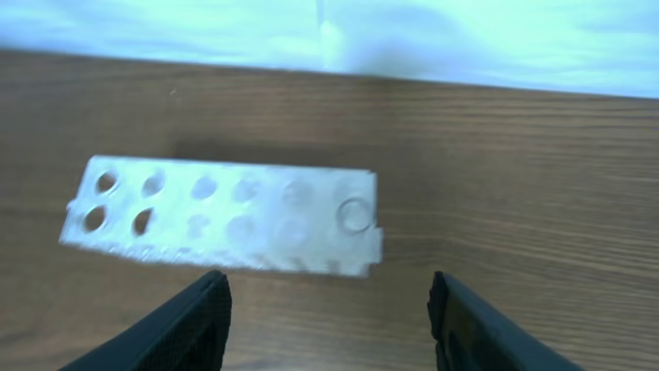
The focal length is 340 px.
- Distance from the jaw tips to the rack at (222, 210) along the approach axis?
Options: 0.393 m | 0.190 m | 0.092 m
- 0.092 m
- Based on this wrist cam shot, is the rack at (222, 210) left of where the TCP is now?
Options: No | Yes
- Yes
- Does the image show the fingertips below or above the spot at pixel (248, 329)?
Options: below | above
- above
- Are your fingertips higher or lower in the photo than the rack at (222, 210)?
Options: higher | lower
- lower
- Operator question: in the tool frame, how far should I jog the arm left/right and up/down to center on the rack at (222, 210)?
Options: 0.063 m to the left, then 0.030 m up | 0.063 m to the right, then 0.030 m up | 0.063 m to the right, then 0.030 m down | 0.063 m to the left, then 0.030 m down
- 0.063 m to the left, then 0.030 m down
